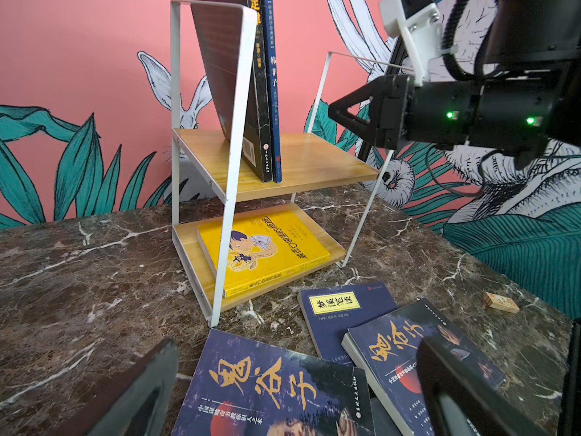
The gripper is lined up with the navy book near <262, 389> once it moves 0.035m left and 0.213m down.
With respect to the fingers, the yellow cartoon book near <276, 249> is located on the left.
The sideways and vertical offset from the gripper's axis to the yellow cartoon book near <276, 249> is 0.028m left and 0.171m down.
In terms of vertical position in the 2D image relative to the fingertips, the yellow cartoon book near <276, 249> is further up.
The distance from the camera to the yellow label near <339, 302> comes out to 0.434m.
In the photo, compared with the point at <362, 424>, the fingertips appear higher.
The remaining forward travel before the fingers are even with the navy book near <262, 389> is 0.106m.
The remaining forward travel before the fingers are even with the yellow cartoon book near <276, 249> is 0.310m.
